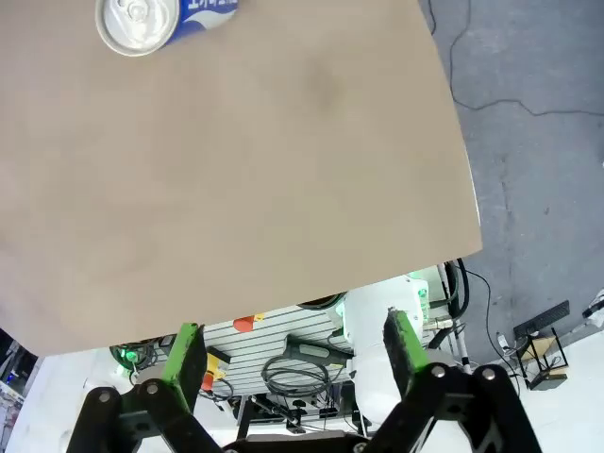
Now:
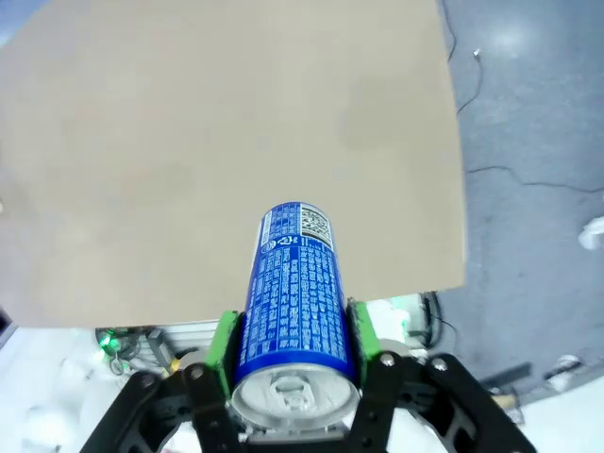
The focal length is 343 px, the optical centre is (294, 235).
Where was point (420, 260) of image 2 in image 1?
[417, 228]
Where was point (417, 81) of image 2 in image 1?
[366, 12]
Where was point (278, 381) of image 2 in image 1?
out of view
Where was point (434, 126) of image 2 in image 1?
[401, 64]
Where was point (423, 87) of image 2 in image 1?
[375, 18]
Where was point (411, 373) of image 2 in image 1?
on the gripper
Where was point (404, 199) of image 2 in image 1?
[382, 159]
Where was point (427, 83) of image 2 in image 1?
[379, 12]
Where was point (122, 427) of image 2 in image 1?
on the gripper
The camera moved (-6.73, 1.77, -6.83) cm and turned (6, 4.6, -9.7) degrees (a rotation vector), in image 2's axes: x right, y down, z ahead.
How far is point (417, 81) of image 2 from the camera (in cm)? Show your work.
Match in image 1: (366, 12)
Lens distortion: too large to triangulate
Depth ≈ 34.3 cm
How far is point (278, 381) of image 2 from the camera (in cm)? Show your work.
Match in image 1: out of view, so can't triangulate
Depth ≈ 12.3 cm
